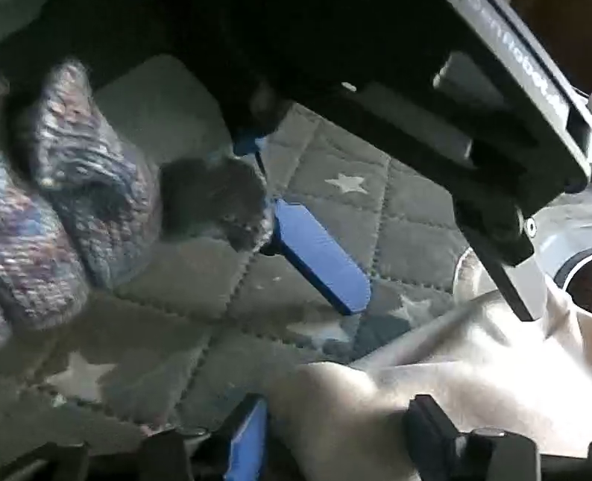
The distance between the camera and the spot at (x=347, y=97) comes out to thirteen centimetres.
Seen from the camera, the spot at (x=308, y=225) lies at a depth of twenty-one centimetres.
Given the spot at (x=16, y=398) and the spot at (x=69, y=330), the farther one from the lens is the spot at (x=69, y=330).
The depth at the spot at (x=441, y=344) is twenty centimetres.
The camera sees the spot at (x=340, y=476) at a depth of fifteen centimetres.
The direct distance between the spot at (x=69, y=330) and the spot at (x=529, y=283) works out to sixteen centimetres.
The estimated distance from the spot at (x=347, y=97) to the spot at (x=16, y=398) is fifteen centimetres.
